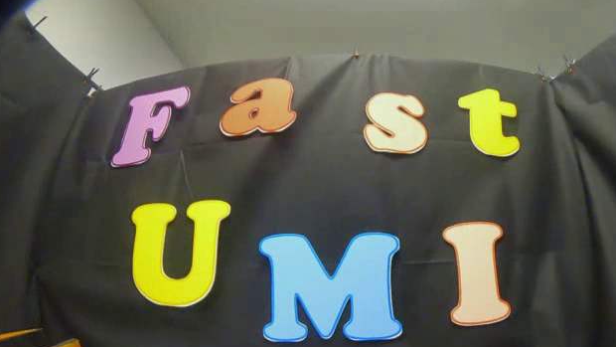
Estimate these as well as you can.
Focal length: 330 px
Query: The surface at (394, 161) is how far from the surface at (238, 197) in m? Digits only.
Result: 0.419
Query: distance camera the surface at (573, 298)
Report lengths in m. Digits only.
Result: 0.545
Query: what is distance of the surface at (349, 90) to the camera
Report lengths in m. Digits only.
Result: 0.931
Query: depth of the surface at (198, 229)
Report lengths in m. Digits only.
Result: 0.763
